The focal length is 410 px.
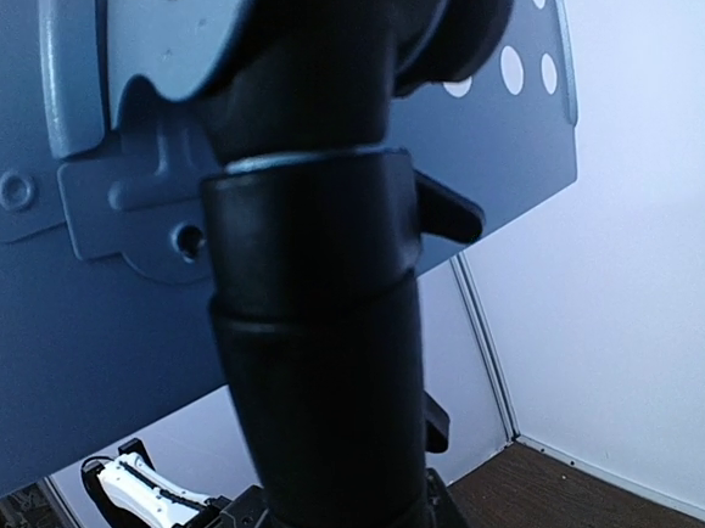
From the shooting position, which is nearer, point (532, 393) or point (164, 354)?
point (164, 354)

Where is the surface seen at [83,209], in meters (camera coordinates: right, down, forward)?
(-0.044, -0.009, 0.057)

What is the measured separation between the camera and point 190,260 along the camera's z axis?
72 millimetres

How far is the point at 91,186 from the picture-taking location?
57mm

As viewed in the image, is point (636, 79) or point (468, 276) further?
point (468, 276)

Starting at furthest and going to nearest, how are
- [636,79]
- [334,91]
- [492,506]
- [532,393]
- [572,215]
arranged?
[532,393], [492,506], [572,215], [636,79], [334,91]

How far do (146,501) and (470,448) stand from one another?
30.97 inches

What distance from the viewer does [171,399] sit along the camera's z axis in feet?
0.242

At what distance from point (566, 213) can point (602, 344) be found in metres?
0.229

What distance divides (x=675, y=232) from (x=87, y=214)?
0.578m

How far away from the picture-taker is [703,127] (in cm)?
33.1

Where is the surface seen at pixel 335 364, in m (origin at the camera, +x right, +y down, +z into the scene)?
(-0.002, 0.012, 0.047)

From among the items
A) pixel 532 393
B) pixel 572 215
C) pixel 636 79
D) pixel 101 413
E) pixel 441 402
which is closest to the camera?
pixel 101 413

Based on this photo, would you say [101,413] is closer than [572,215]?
Yes

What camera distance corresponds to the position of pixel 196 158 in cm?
6.8

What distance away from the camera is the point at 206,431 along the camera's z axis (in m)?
0.729

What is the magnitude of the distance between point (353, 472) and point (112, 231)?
5.3cm

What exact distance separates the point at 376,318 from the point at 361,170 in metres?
0.017

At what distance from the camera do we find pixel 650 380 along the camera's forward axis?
50.6 centimetres

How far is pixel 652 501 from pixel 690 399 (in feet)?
0.729

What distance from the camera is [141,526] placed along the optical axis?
16.47 inches

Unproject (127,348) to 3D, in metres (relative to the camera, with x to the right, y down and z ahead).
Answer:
(-0.041, 0.015, 0.067)

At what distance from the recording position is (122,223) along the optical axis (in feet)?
0.203
